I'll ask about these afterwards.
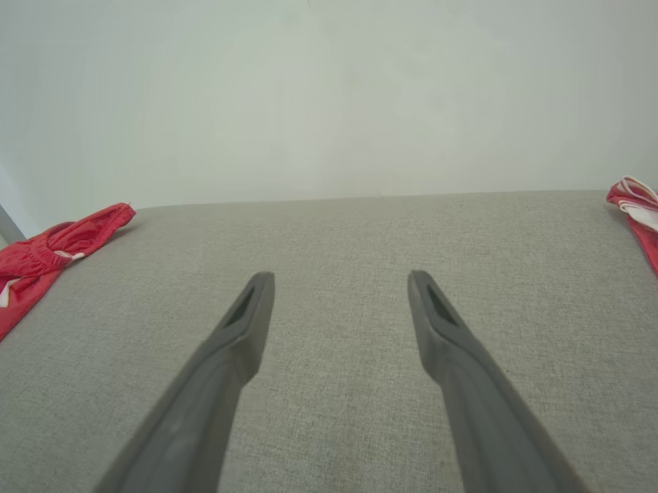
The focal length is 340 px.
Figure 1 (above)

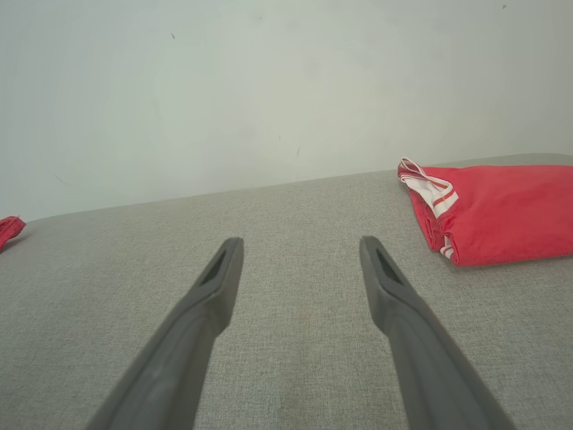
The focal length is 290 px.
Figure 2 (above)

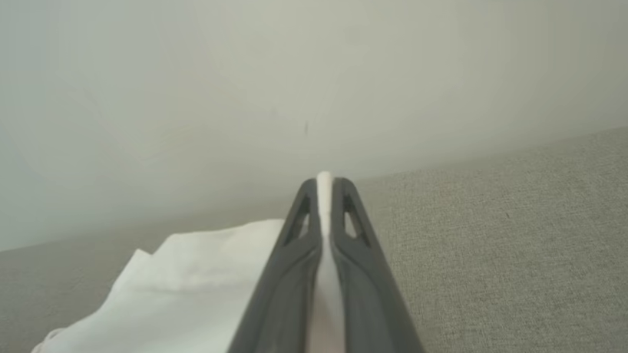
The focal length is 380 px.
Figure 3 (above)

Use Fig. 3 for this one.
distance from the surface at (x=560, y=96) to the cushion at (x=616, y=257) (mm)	273
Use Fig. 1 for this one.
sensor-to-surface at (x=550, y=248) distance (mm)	261
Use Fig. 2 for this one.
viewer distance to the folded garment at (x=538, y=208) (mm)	234
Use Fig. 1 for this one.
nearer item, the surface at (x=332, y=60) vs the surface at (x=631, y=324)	surface at (x=631, y=324)
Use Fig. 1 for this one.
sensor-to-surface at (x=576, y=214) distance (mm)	300
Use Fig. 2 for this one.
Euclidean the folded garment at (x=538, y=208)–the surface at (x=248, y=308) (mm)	262
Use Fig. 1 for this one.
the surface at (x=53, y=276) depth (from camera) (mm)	397
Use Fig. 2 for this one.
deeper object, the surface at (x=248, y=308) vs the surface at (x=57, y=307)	surface at (x=57, y=307)
